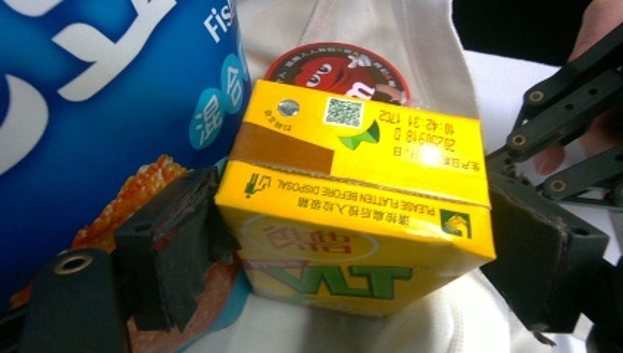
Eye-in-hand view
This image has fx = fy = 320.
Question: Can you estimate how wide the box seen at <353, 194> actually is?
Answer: Around 6 cm.

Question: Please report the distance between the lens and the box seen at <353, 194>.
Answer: Around 7 cm.

